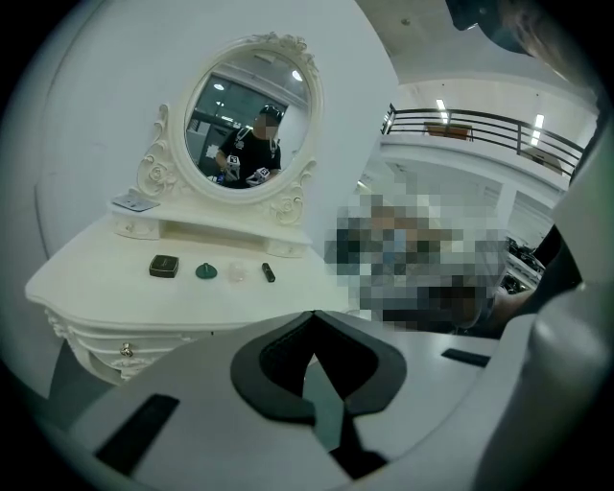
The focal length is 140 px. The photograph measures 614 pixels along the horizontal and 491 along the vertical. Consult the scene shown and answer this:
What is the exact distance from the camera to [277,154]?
0.533m

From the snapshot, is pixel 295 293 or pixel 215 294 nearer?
pixel 215 294

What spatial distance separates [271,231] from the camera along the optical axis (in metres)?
0.547

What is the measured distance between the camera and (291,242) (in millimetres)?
568

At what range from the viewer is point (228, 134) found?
0.423 m

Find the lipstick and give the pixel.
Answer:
[269,272]

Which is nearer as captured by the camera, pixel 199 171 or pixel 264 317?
pixel 264 317

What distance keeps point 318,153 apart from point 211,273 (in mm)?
607

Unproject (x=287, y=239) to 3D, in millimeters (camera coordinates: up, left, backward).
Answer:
(14, 78, -547)

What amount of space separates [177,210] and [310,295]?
0.520m

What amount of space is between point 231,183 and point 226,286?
389mm

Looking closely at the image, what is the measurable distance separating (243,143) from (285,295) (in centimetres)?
56.3

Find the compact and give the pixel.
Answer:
(164, 267)

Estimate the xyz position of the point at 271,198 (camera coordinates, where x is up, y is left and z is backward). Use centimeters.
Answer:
(18.6, 14.7, -57.4)

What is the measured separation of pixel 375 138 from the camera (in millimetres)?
712

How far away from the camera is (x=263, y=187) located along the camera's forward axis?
534mm

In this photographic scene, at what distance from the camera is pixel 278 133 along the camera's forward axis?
0.497 m

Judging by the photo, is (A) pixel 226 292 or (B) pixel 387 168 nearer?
(A) pixel 226 292

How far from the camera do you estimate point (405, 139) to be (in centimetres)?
201.5
